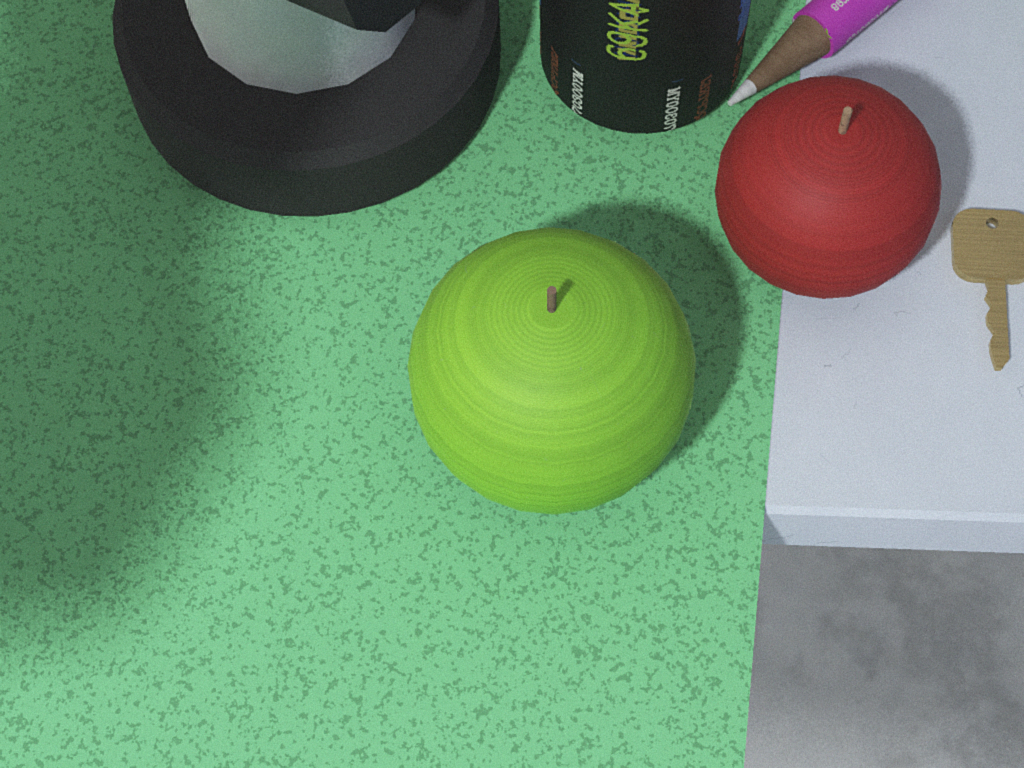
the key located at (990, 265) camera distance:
21.5 inches.
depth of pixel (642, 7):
20.0 inches.
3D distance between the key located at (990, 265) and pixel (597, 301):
5.9 inches.
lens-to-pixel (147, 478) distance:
20.6 inches.
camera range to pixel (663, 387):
18.5 inches.
